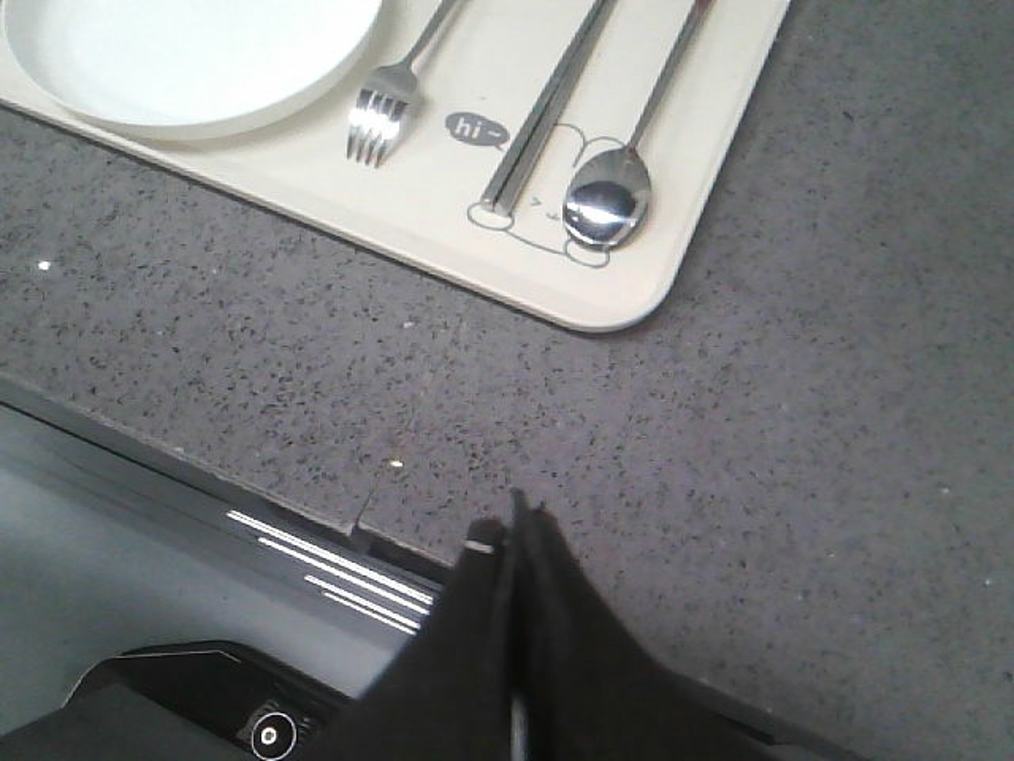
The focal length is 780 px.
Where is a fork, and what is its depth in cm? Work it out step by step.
Position in the image: (385, 99)
Edge pixels: (378, 68), (417, 85)
Apparent span = √((417 − 378)² + (85 − 68)²) = 43 px
Physical span ≈ 2.0 cm
Depth = focal length × physical span ÷ apparent span = 780 × 2.0 ÷ 43 = 36.3 cm
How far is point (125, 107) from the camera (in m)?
0.37
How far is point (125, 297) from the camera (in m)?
0.33
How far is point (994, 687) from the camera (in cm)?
26.8
